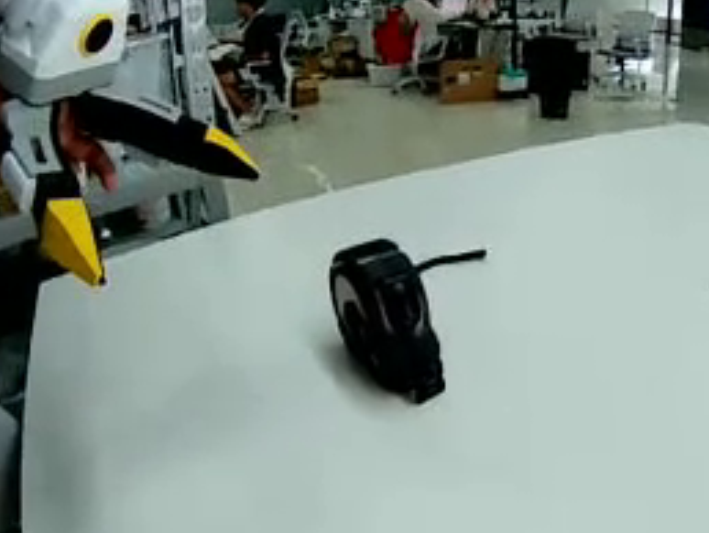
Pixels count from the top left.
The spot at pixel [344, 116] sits 454.2 centimetres from the camera.
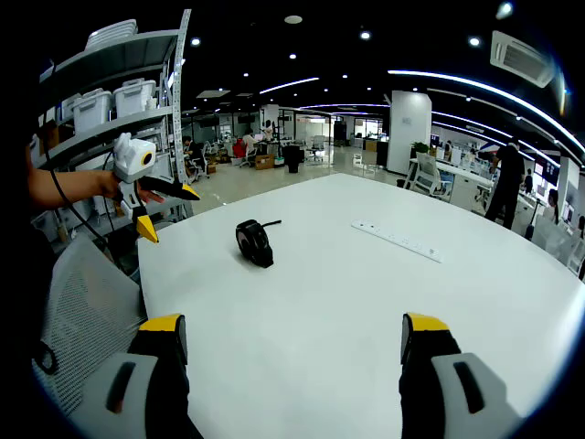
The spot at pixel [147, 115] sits 66.3 centimetres from the camera.
